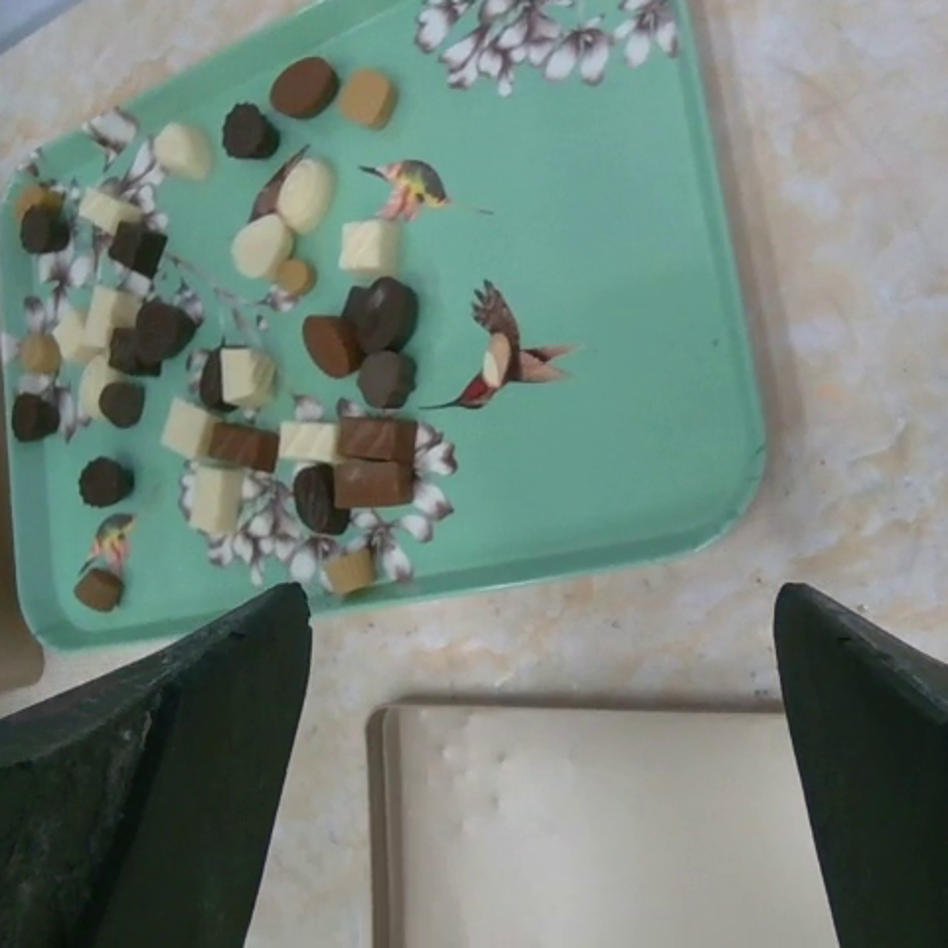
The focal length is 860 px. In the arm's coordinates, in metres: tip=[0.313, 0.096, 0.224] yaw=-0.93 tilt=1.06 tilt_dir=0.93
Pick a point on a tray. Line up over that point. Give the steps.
Tray: at (591, 474)
Where the gripper would land: (784, 591)
Error right in the picture ≈ -0.080 m
Error up in the picture ≈ 0.050 m
Picture right, in the arm's axes = (cos(yaw), sin(yaw)) = (cos(-0.93), sin(-0.93)) = (0.598, -0.802)
Picture up, in the arm's axes = (-sin(yaw), cos(yaw)) = (0.802, 0.598)
Move = error right × picture right + error up × picture up = -0.080 × (0.598, -0.802) + 0.050 × (0.802, 0.598) = (-0.008, 0.094) m
Goal = tip + move = (0.313, 0.096) + (-0.008, 0.094) = (0.305, 0.190) m
Length of the move = √((-0.008)² + 0.094²) = 0.094 m
Lined up before moving (within 0.02 m)? 0.094 ≥ 0.02, so no
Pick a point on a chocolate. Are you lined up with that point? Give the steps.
Chocolate: at (322, 514)
Where the gripper would land: (784, 591)
Error right in the picture ≈ -0.214 m
Error up in the picture ≈ 0.035 m
Picture right, in the arm's axes = (cos(yaw), sin(yaw)) = (cos(-0.93), sin(-0.93)) = (0.598, -0.802)
Picture up, in the arm's axes = (-sin(yaw), cos(yaw)) = (0.802, 0.598)
Move = error right × picture right + error up × picture up = -0.214 × (0.598, -0.802) + 0.035 × (0.802, 0.598) = (-0.100, 0.193) m
Goal = tip + move = (0.313, 0.096) + (-0.100, 0.193) = (0.213, 0.289) m
Length of the move = √((-0.100)² + 0.193²) = 0.217 m
Lined up (within 0.02 m)? 0.217 ≥ 0.02, so no
